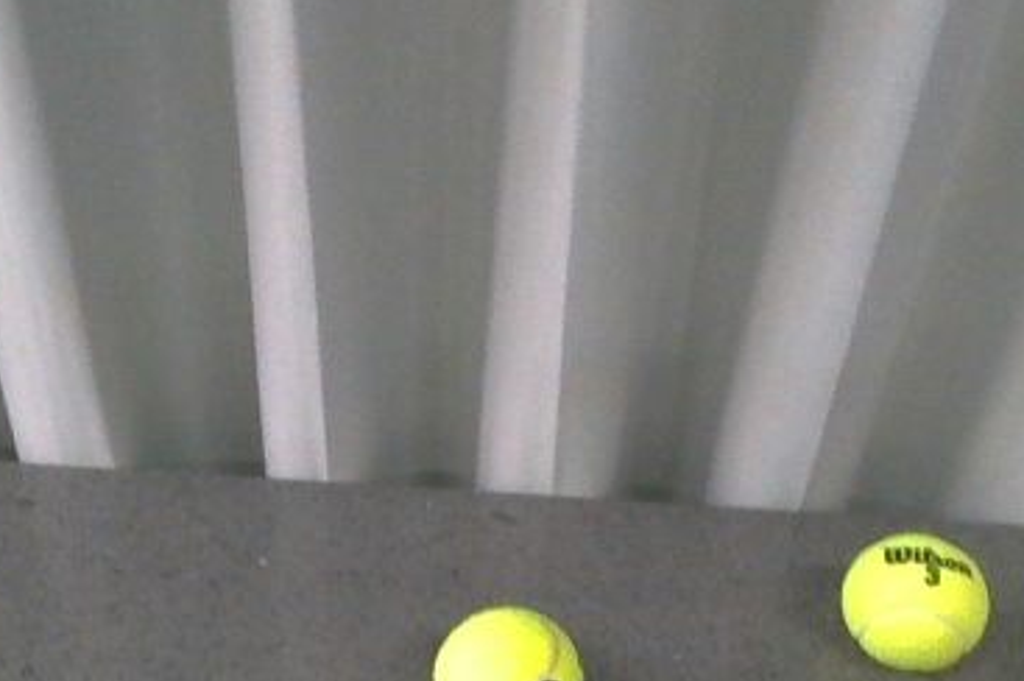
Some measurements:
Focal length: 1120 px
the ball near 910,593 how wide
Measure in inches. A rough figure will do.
3 inches
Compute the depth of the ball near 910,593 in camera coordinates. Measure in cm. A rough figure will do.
54 centimeters
